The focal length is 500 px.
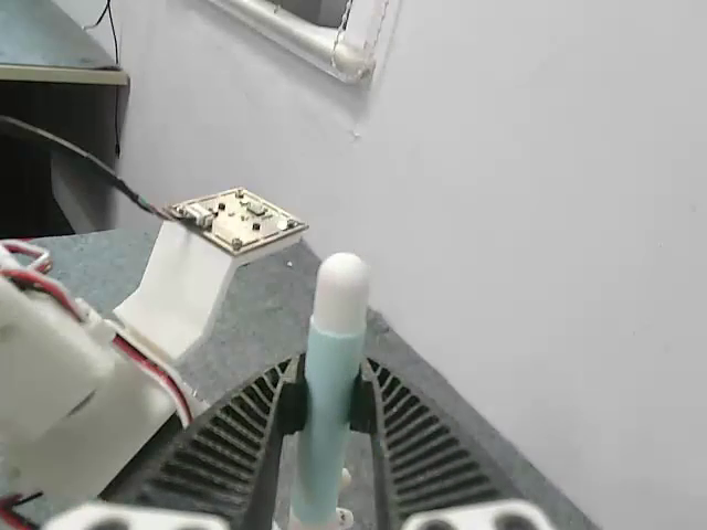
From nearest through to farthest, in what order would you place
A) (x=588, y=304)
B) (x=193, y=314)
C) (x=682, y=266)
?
(x=193, y=314) < (x=682, y=266) < (x=588, y=304)

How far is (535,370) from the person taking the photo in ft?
1.670

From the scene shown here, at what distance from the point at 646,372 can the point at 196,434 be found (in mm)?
442

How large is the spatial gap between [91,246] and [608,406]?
23.08 inches

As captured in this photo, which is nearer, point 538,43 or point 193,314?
point 193,314

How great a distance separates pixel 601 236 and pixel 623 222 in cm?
2.2

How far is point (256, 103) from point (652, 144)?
0.580m

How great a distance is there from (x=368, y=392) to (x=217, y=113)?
2.833 feet

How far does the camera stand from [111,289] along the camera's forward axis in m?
0.548

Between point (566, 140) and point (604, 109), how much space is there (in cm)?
4.0

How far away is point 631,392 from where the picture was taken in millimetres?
444

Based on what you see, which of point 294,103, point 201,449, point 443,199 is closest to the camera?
point 201,449

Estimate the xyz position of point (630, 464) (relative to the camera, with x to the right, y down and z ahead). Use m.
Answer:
(0.241, 0.181, 0.454)

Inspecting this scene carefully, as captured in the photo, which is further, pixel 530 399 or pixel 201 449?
pixel 530 399

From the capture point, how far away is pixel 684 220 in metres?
0.394

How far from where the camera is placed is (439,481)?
0.084m

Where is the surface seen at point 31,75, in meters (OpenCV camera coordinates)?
(-0.680, -0.388, 1.015)

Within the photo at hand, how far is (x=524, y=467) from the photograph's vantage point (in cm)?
50.9

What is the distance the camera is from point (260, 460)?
0.290 feet

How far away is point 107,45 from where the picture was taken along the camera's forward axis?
1190 mm

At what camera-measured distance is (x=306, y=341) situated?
57.2cm

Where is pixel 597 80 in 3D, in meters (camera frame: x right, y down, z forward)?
(0.198, -0.158, 0.425)

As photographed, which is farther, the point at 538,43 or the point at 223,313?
the point at 223,313
